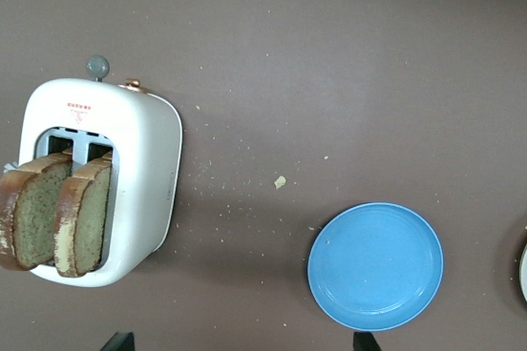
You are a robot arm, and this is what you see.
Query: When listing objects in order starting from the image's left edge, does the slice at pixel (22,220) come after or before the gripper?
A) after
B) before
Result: B
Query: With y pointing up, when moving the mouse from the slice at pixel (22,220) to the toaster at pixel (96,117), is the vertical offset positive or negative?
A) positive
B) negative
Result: A
